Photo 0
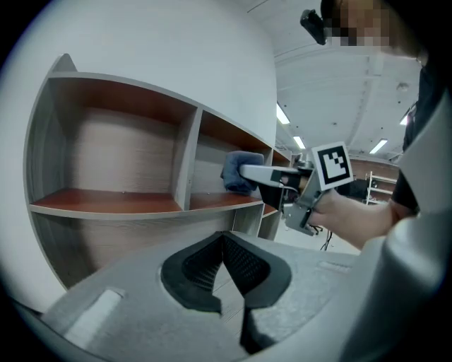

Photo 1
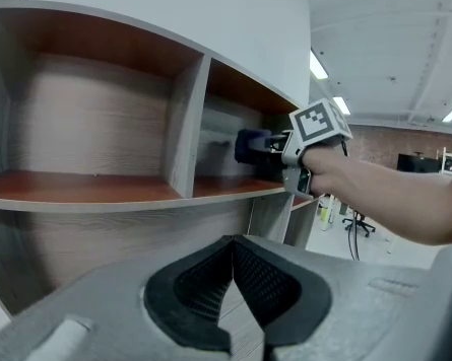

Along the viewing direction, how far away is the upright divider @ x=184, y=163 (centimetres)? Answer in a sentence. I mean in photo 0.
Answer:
Seen from the camera, the upright divider @ x=184, y=163 lies at a depth of 20.6 centimeters.
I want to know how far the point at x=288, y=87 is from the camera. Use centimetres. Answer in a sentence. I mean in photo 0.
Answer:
From the lens, the point at x=288, y=87 is about 146.7 centimeters away.
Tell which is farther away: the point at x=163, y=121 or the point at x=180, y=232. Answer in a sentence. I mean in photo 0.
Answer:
Depth comparison of the point at x=163, y=121 and the point at x=180, y=232: the farther is the point at x=180, y=232.
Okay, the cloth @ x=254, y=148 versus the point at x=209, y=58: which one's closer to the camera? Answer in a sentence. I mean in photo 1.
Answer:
Looking at the cloth @ x=254, y=148 and the point at x=209, y=58, what sits nearer the lens is the point at x=209, y=58.
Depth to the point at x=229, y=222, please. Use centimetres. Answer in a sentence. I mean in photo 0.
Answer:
The distance from the camera to the point at x=229, y=222 is 49.7 centimeters.
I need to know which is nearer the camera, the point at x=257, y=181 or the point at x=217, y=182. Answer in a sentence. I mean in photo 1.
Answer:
Out of the point at x=257, y=181 and the point at x=217, y=182, closest to the camera is the point at x=217, y=182.
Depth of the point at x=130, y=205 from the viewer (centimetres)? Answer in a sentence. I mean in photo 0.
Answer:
The estimated depth of the point at x=130, y=205 from the camera is 16.1 centimeters.
